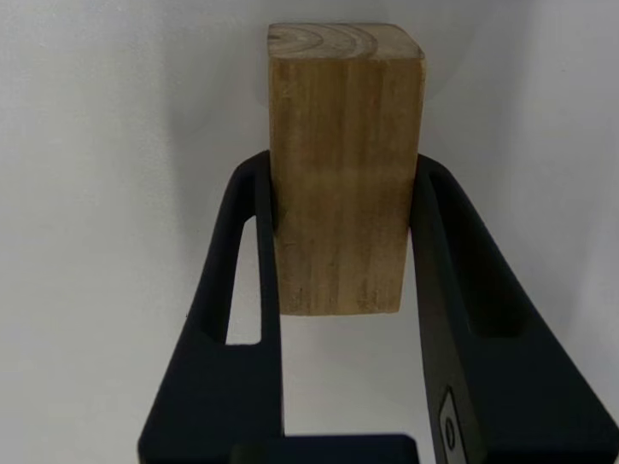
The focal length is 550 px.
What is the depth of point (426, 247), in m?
0.098
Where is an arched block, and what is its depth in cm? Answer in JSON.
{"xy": [344, 163], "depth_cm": 10.4}
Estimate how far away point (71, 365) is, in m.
0.162
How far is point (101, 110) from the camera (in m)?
0.125
